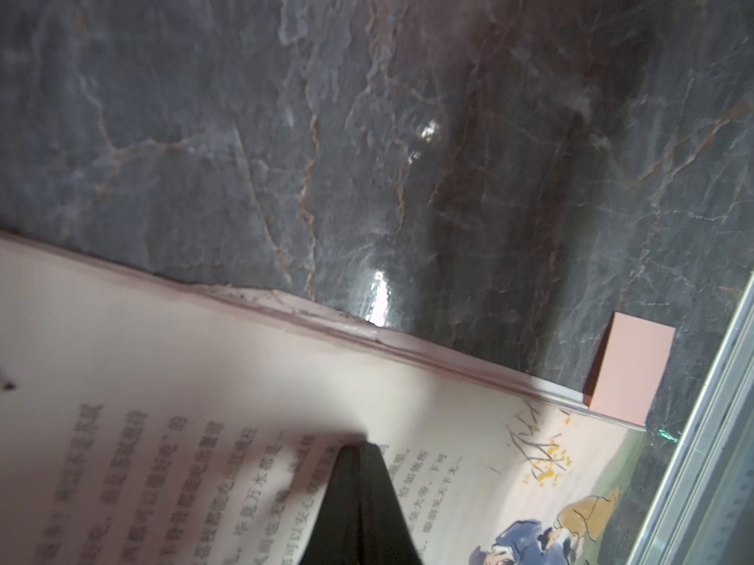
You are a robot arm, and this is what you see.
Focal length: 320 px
The lateral offset of the book seen at x=135, y=413 from the gripper fingertips is 0.052 m left.
The lateral correction needed for the orange sticky note seen at x=637, y=348 is to the right.
The z-distance from the camera to the book seen at x=135, y=413 is 0.073 m.
For the jaws to point directly at the book seen at x=135, y=413, the camera frame direction is up.
Measured from the camera, the orange sticky note seen at x=637, y=348 is 0.146 m away.
